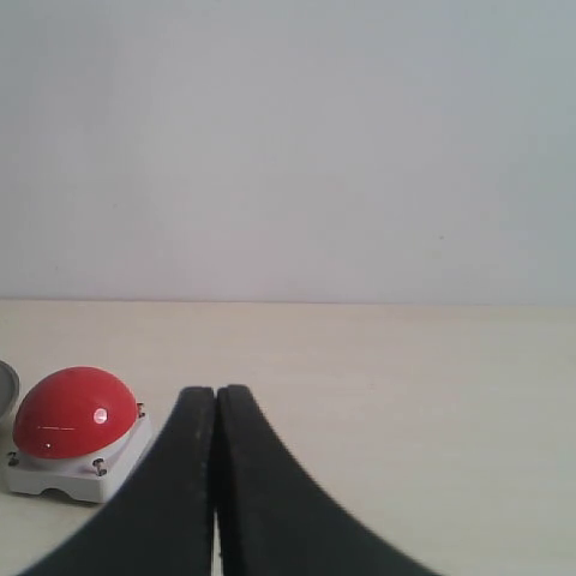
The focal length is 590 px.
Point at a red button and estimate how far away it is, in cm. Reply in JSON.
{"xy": [82, 408], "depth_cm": 42.4}
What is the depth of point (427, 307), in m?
0.677
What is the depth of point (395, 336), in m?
0.620
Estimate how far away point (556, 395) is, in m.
0.506
